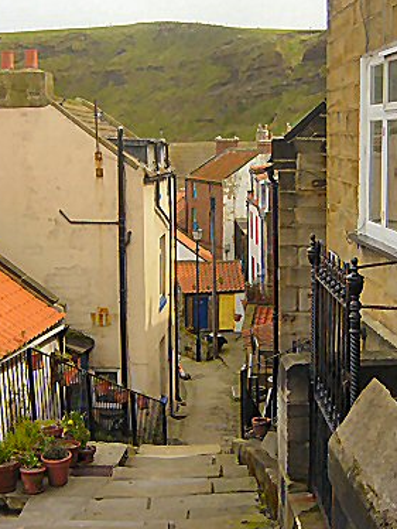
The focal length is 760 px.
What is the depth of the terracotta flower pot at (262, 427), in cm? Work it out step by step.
Edge pixels: (261, 417), (261, 440)
Real size ≈ 28.3 cm
Size in the image = 440 - 417 = 23 px
Distance = focal length × real size / size in the image = 760 × 28.3 / 23 = 935.1 cm
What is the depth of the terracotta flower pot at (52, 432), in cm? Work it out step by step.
Edge pixels: (42, 431), (62, 431)
Real size ≈ 21.1 cm
Size in the image = 62 - 42 = 20 px
Distance = focal length × real size / size in the image = 760 × 21.1 / 20 = 801.8 cm
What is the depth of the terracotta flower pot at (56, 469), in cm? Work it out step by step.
Edge pixels: (69, 452), (51, 486)
Real size ≈ 36.8 cm
Size in the image = √((69 - 51)² + (486 - 452)²) = 38 px
Distance = focal length × real size / size in the image = 760 × 36.8 / 38 = 736.0 cm
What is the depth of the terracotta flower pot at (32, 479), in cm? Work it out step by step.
Edge pixels: (32, 467), (32, 495)
Real size ≈ 25.0 cm
Size in the image = 495 - 467 = 28 px
Distance = focal length × real size / size in the image = 760 × 25.0 / 28 = 678.6 cm
